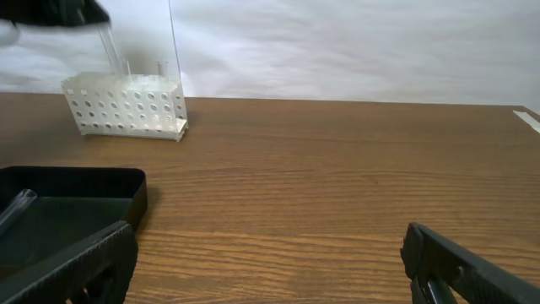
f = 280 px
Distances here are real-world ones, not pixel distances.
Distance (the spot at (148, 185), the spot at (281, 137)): 0.230 m
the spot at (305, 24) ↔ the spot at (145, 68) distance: 0.349 m
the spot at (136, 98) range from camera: 0.435 m
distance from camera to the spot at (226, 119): 0.543 m
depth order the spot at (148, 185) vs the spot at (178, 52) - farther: the spot at (178, 52)
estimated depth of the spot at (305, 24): 0.540 m
